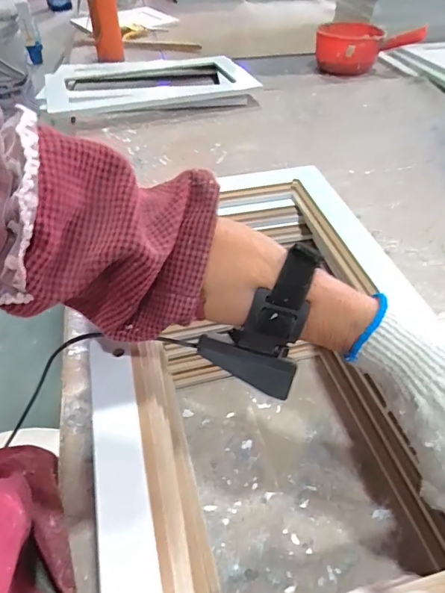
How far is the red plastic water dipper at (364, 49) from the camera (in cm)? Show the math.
Endpoints: (315, 35), (424, 39)
Actual span ≈ 27.9 cm
Apparent span = √((424 - 315)² + (39 - 35)²) = 109 px
Focal length ≈ 430 px
Distance from the camera = focal length · actual span / apparent span = 430 · 27.9 / 109 = 110.1 cm
